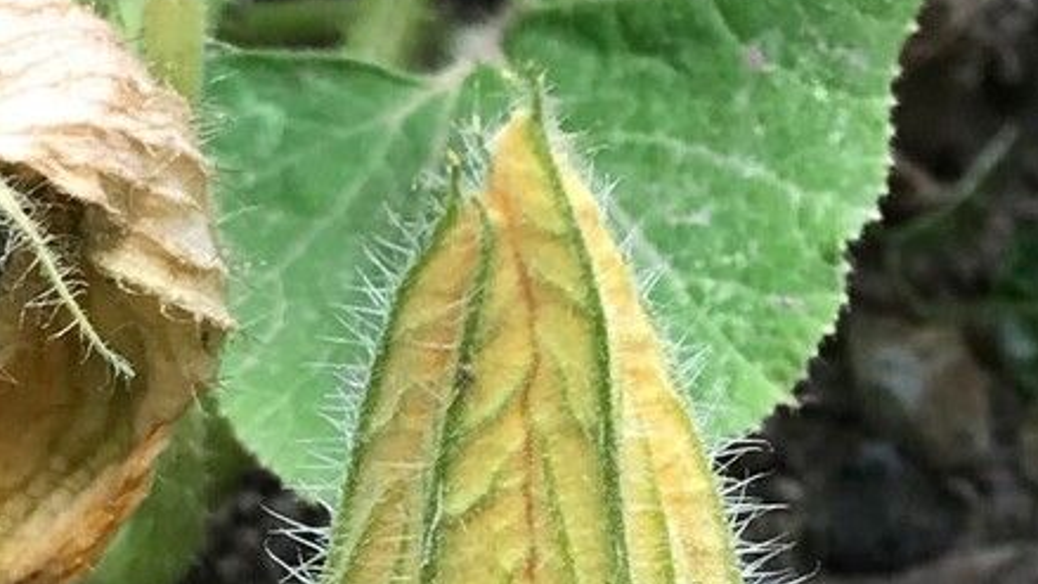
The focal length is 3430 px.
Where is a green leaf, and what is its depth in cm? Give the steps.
Position in the image: (308, 230)
Endpoints: (280, 471), (332, 60)
Size in pixels = √((332 - 280)² + (471 - 60)²) = 414 px
Physical size ≈ 3.5 cm
Depth = focal length × physical size / size in pixels = 3430 × 3.5 / 414 = 29.0 cm
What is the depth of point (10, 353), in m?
0.226
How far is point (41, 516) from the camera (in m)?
0.233
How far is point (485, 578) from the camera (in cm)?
20.9
